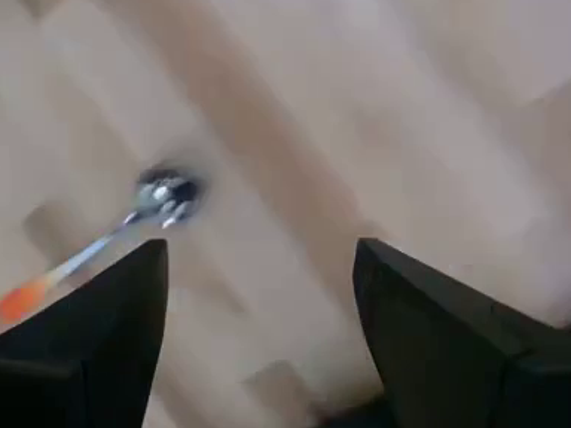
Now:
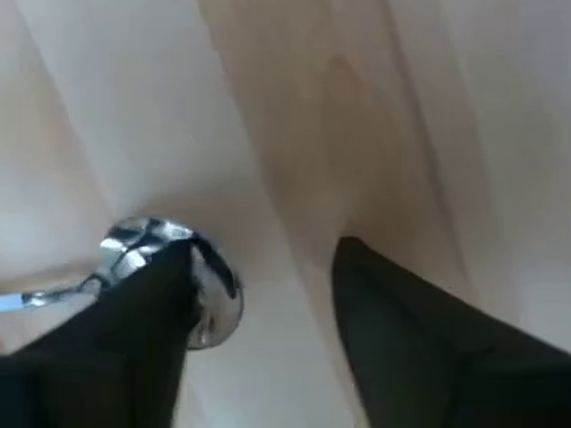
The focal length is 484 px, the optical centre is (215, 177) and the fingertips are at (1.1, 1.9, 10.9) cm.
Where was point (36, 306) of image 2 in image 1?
[107, 243]
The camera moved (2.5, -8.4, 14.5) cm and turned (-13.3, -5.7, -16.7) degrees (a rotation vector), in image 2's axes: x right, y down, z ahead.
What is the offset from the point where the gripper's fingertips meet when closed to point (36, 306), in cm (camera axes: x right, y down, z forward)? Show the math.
Match in image 1: (107, 243)
Lens distortion: small
With the camera's turn undone = (107, 243) rotated by (13.3, 5.7, 16.7) degrees = (158, 105)
Parallax in y = 105 - 306 = -201 px
Pixels from centre = 105 - 177 = -72 px
Depth = (focal length × move down - pixels from centre × move ahead) / parallax = (484 × (-8.4) - (-72) × 14.5) / (-201) = (-4065.6 - (-1044)) / (-201) = -3021.6 / (-201) = 15.0 cm
Right of the camera = (x - centre x) × depth / focal length = (36 - 215) × 15.0 / 484 = -5.5 cm
Down from the camera = (y - centre y) × depth / focal length = (306 - 177) × 15.0 / 484 = 4.0 cm
From the fingertips = (right, down, depth) - fingertips = (-5.5, 4.0, 15.0) - (1.1, 1.9, 10.9) = (-6.6, 2.1, 4.1) cm
Would the fingertips close on that exact spot? no
